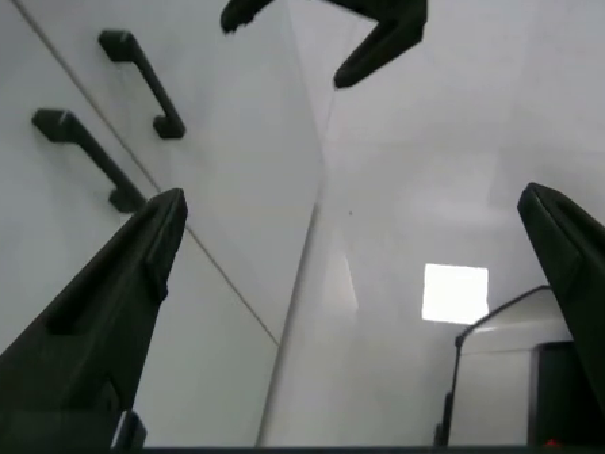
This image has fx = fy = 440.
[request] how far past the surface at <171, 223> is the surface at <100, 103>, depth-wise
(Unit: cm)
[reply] The surface at <100, 103> is farther by 22.5cm.
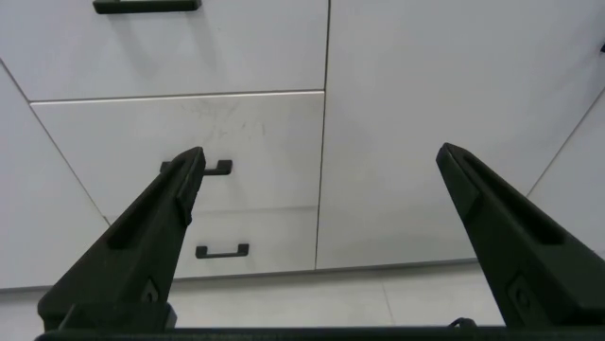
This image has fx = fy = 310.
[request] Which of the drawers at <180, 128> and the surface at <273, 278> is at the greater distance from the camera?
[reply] The surface at <273, 278> is the farther one.
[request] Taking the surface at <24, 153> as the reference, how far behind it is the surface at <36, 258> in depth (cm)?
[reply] 15.0cm.
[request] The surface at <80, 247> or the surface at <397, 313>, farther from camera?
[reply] It's the surface at <397, 313>.
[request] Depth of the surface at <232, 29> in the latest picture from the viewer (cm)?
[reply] 34.9cm or so.
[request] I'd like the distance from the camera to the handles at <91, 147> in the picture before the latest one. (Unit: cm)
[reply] It's 30.3cm away.
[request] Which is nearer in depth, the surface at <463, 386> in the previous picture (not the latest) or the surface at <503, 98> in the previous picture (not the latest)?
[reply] The surface at <463, 386> in the previous picture (not the latest) is the nearer one.
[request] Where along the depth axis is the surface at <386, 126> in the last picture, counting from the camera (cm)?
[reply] I'd estimate 45.0cm.
